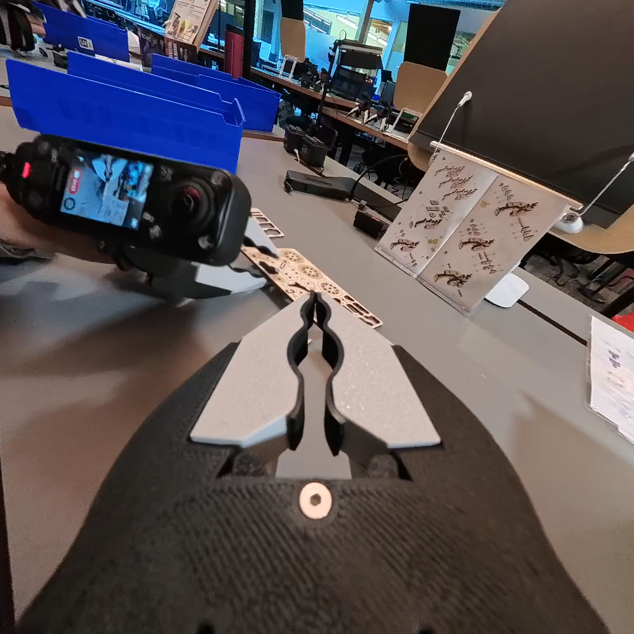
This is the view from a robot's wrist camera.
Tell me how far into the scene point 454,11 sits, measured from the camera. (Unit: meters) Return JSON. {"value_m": 1.287}
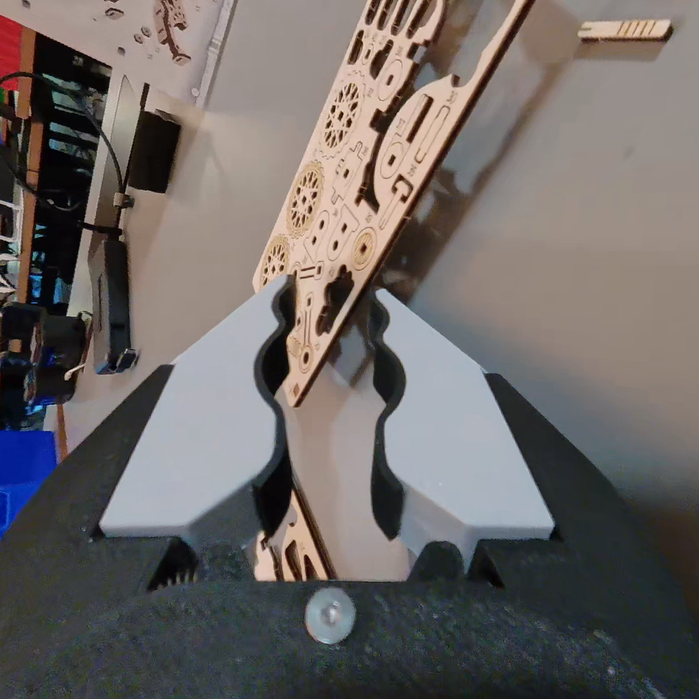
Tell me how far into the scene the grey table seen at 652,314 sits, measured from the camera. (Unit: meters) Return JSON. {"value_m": 0.094}
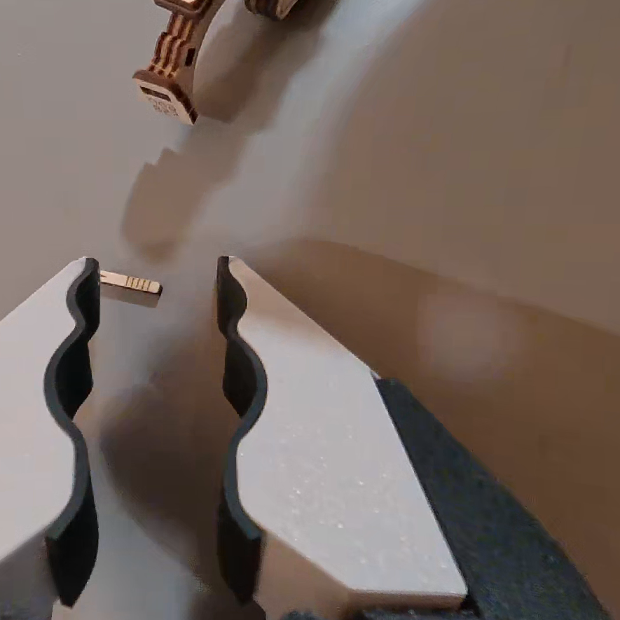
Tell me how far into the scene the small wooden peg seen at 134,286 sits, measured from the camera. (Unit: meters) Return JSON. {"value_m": 0.151}
